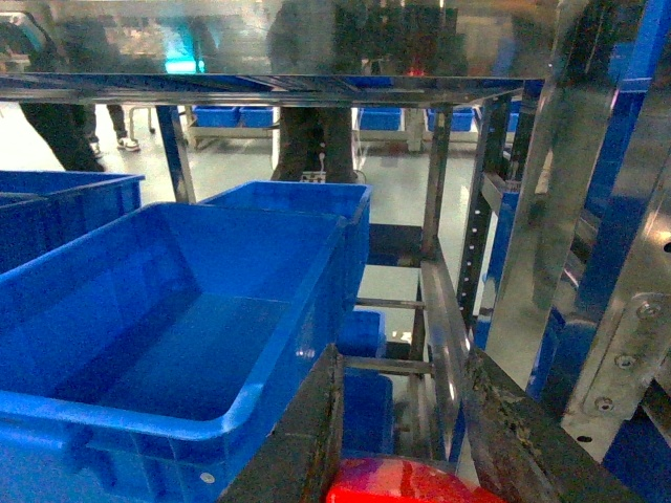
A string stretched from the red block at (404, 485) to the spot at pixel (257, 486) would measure 24 millimeters.
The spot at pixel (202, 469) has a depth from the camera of 274 millimeters.
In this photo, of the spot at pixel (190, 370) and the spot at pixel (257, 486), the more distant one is the spot at pixel (190, 370).
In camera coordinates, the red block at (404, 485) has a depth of 69 millimeters.
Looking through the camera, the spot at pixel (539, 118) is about 212 millimeters away.
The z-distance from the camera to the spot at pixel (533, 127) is 216 millimeters.
